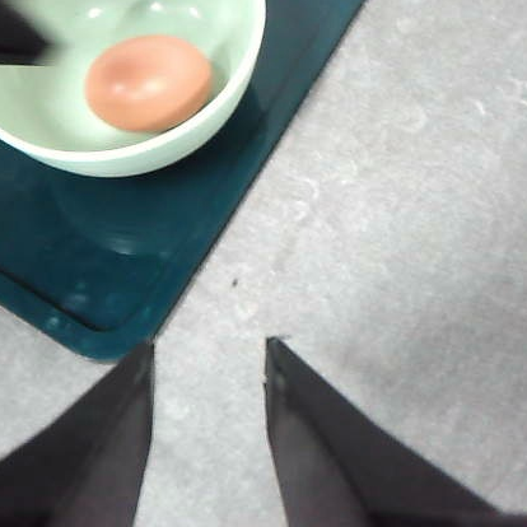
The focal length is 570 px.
Considering only width, is the egg narrow enough to pass between fingers opened to 26 mm? Yes or no?
no

For the tray located at x=91, y=259 to reach the location of the egg located at x=148, y=84, what distances along the camera's left/right, up/down and forward/back are needed? Report lengths in millimeters. A rough figure will do.
right by 29 mm / up by 76 mm / back by 23 mm

